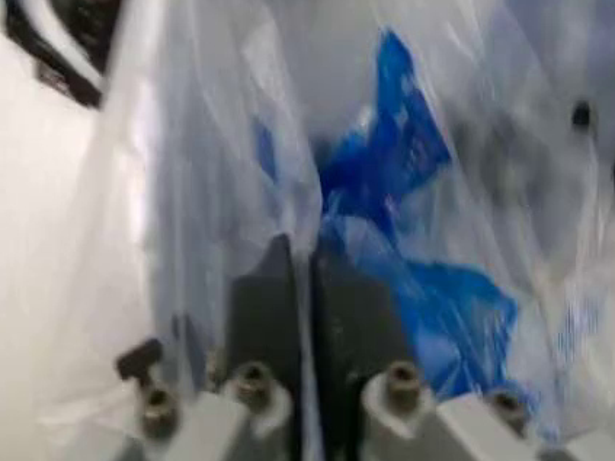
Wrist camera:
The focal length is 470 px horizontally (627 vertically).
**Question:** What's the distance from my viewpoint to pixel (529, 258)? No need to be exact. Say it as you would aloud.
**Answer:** twenty centimetres

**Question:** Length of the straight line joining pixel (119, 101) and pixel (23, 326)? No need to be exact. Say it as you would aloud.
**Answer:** eleven centimetres

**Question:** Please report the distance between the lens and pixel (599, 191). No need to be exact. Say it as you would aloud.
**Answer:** twenty centimetres

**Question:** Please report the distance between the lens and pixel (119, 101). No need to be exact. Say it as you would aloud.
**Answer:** nineteen centimetres

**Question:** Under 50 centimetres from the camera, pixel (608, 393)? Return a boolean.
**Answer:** true

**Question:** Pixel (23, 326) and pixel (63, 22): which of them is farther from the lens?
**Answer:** pixel (23, 326)

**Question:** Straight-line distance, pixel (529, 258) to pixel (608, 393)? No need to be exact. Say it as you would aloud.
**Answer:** six centimetres

